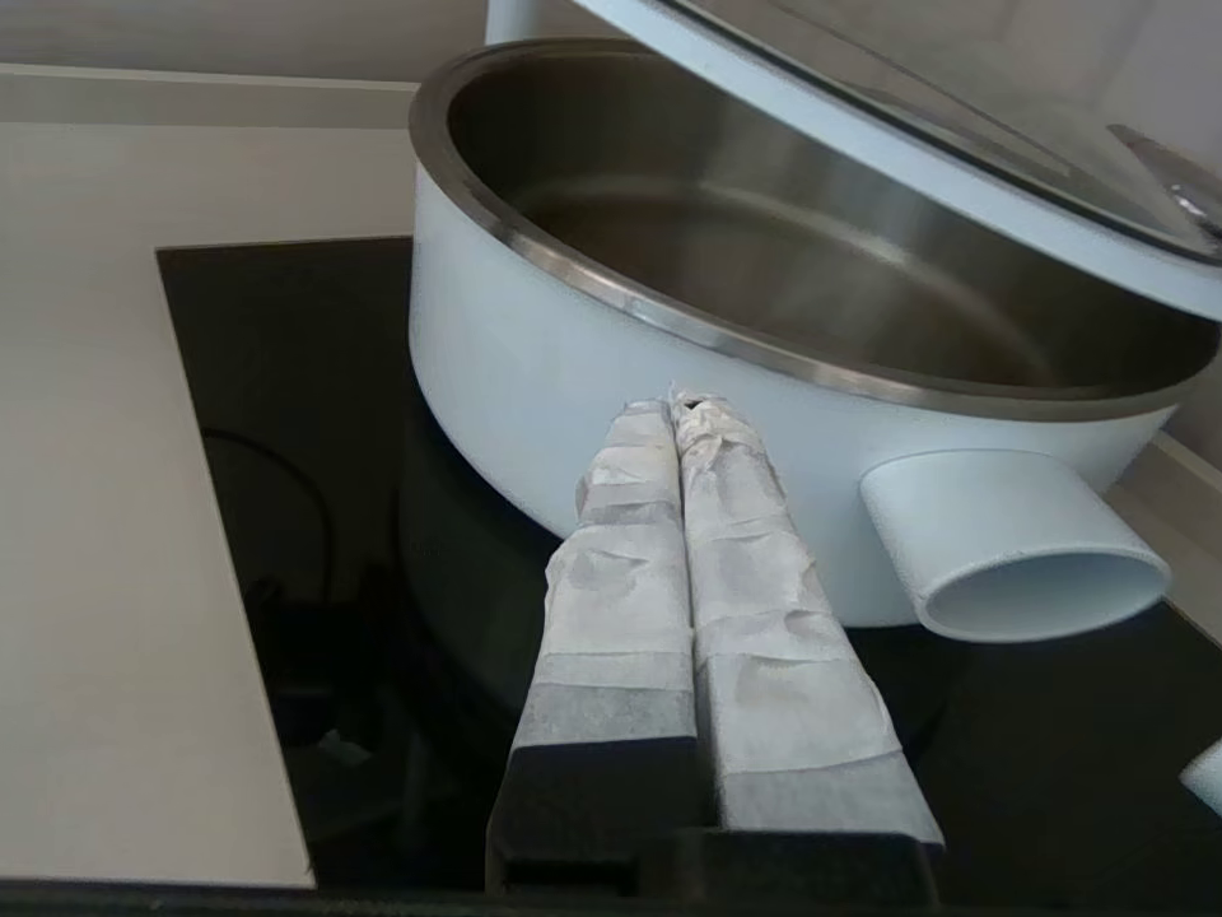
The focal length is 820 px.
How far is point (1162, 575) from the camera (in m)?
0.22
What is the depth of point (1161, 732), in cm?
28.8
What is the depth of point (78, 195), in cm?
43.0
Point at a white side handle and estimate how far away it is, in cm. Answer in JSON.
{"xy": [975, 543], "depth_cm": 20.8}
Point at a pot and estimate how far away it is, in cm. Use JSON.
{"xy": [663, 246], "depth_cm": 46.1}
